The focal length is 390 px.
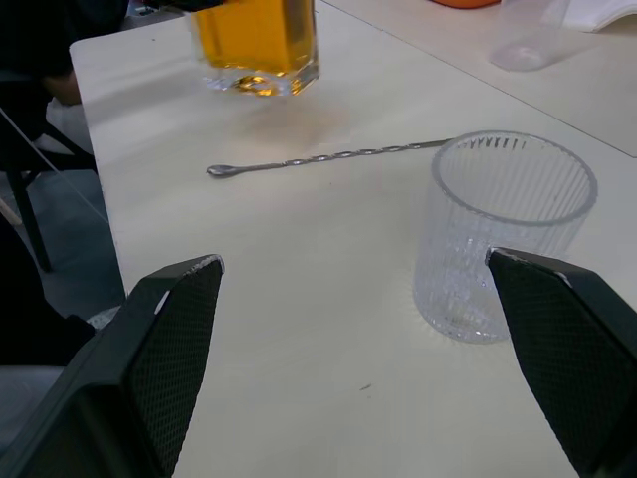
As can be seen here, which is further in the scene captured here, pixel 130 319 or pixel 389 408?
pixel 389 408

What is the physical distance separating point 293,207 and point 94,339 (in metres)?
0.237

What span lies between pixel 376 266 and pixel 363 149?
0.125 m

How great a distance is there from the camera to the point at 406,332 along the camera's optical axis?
222mm

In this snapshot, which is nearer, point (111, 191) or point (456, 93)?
point (111, 191)

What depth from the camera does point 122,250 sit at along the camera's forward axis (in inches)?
10.96

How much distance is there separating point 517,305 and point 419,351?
132 millimetres

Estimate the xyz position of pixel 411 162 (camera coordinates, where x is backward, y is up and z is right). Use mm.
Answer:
(-321, 61, 76)

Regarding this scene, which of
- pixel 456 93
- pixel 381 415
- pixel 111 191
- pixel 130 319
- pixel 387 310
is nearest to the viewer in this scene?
pixel 130 319

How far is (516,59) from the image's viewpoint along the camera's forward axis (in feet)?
1.388

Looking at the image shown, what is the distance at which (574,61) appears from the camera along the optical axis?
1.407ft

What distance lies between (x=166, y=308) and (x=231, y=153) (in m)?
0.297

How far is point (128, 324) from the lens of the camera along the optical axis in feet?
0.208

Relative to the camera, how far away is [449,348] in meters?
0.213

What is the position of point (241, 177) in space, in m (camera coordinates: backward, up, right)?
(-0.323, 0.049, -0.065)

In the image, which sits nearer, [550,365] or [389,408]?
[550,365]

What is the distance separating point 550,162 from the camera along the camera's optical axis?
0.595ft

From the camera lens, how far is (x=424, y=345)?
0.708ft

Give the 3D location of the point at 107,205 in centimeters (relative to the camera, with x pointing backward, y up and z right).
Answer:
(-31.4, 2.6, -17.2)

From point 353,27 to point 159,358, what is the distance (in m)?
0.569

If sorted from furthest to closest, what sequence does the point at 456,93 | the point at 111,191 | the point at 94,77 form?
the point at 94,77, the point at 456,93, the point at 111,191

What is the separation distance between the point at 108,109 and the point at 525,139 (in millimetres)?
417

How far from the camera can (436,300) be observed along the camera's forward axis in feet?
0.672
